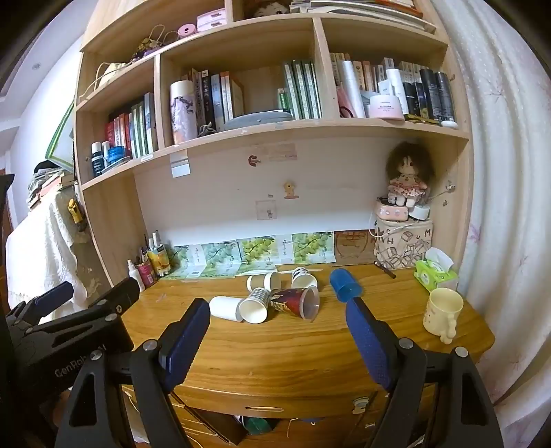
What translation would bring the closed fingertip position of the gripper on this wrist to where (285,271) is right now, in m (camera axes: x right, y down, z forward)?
(0.022, 0.059, 0.612)

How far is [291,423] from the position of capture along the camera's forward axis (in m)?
0.76

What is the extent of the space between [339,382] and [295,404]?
0.10 m

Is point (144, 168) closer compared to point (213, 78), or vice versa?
point (213, 78)

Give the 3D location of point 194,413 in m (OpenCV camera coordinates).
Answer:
(-0.256, 0.517, 0.456)

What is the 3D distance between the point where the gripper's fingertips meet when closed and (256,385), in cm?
32.2

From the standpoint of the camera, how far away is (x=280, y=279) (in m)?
0.64

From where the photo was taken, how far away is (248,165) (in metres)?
0.69

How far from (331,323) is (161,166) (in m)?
0.80

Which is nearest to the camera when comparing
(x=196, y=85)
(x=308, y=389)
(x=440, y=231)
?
(x=308, y=389)

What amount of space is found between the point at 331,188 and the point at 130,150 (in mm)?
715

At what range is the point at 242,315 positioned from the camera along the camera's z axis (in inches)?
20.21

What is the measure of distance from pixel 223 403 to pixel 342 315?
0.36 m

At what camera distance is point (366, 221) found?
2.405ft

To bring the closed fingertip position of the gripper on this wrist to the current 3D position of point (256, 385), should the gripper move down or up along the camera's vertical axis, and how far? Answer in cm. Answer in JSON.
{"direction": "down", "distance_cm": 23.5}

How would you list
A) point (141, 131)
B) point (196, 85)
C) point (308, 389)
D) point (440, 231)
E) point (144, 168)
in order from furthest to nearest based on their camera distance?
point (144, 168) → point (440, 231) → point (141, 131) → point (196, 85) → point (308, 389)

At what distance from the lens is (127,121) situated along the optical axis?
1.642 ft

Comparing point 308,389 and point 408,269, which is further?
point 408,269

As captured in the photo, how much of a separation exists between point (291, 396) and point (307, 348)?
0.12 metres

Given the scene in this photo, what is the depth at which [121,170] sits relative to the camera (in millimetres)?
423

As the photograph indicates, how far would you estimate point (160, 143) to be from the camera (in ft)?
1.31

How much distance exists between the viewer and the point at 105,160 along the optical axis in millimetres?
497

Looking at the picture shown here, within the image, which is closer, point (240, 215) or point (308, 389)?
point (308, 389)

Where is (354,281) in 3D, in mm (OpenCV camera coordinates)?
(200, 99, 534)

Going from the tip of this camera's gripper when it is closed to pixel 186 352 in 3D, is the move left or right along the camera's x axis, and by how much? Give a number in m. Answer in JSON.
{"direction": "left", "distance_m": 0.042}

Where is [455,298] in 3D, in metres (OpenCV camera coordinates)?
(0.413, 0.128, 0.359)

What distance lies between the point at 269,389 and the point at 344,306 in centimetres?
29.3
